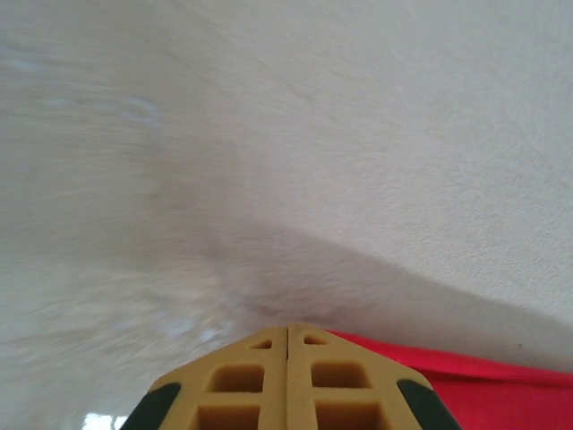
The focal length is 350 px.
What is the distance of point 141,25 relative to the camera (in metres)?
0.101

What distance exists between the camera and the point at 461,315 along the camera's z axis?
5.61 inches

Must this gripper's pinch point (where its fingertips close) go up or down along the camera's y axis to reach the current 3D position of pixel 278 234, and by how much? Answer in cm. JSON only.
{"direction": "up", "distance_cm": 2.7}

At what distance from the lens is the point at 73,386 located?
4.27 inches

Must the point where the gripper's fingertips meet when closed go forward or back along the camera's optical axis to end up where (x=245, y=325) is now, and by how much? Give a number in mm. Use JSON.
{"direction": "forward", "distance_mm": 26}

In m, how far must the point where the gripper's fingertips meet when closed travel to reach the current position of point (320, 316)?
0.036

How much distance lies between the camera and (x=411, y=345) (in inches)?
5.43

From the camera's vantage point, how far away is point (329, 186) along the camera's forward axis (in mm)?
122

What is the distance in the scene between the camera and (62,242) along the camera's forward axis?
10.3 cm

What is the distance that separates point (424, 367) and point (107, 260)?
120mm

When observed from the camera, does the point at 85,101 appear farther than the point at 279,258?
No

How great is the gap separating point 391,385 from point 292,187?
71 mm

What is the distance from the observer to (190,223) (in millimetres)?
111

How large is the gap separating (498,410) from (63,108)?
19.2 cm

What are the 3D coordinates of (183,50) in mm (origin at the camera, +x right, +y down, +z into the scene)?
(-30, -49, 105)

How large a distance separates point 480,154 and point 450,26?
0.049m

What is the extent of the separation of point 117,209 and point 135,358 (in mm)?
49

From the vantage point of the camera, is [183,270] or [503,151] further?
[503,151]

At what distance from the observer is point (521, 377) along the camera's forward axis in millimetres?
146

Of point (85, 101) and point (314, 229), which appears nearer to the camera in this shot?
point (85, 101)

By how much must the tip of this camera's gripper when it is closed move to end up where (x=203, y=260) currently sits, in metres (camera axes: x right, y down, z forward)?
(-0.027, -0.019, 0.020)

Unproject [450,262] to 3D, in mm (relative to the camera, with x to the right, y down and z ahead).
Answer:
(67, 20, 138)

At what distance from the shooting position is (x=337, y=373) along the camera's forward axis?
72 mm

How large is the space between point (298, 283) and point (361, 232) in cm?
2.9

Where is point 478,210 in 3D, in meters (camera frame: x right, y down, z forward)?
(0.078, -0.001, 0.138)
